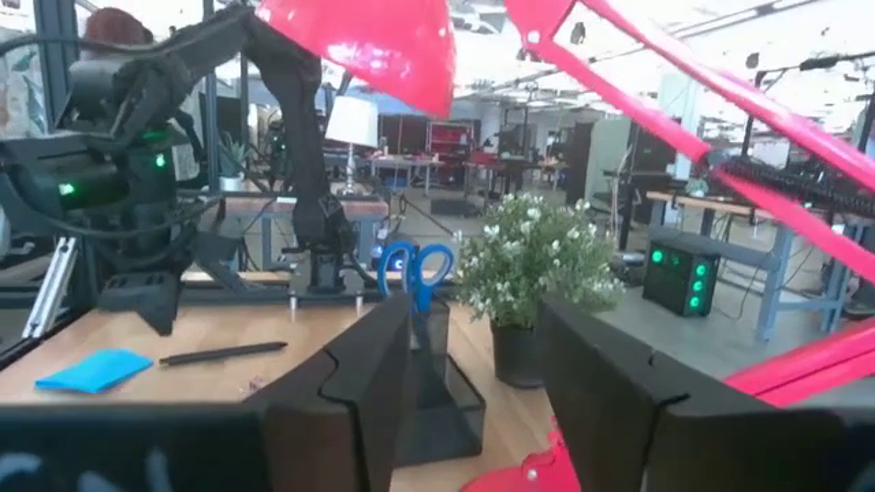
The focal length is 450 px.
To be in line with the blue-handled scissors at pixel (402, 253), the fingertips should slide 5 centimetres left.
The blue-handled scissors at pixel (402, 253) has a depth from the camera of 46 centimetres.
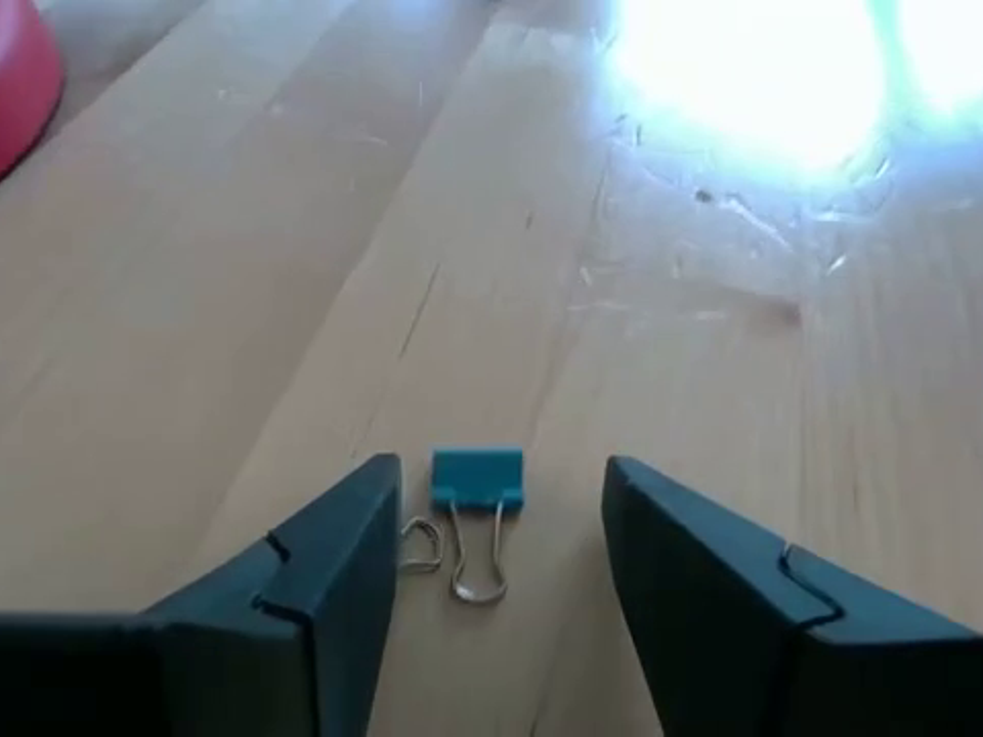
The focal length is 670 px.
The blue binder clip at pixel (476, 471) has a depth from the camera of 11 centimetres.
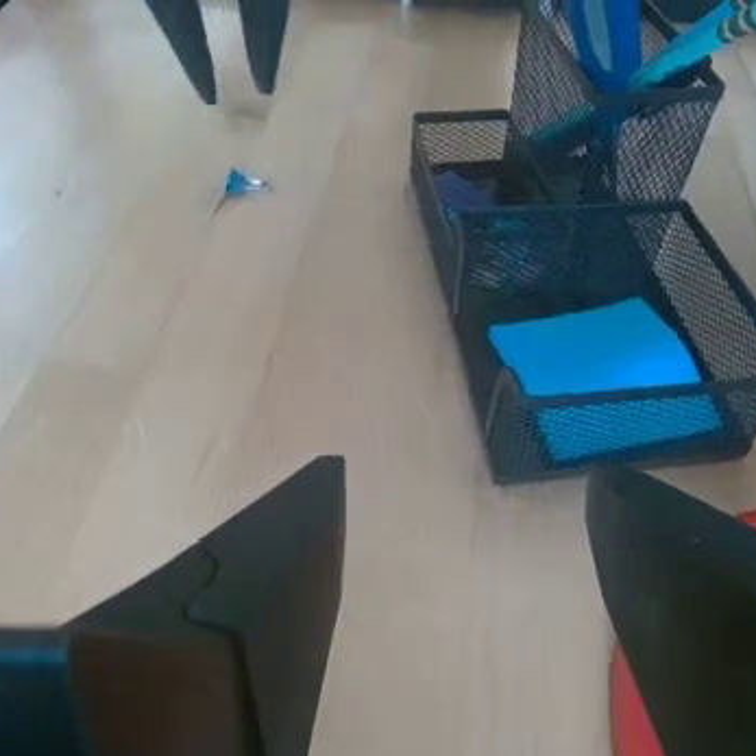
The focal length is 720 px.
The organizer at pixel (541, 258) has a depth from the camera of 33 centimetres.
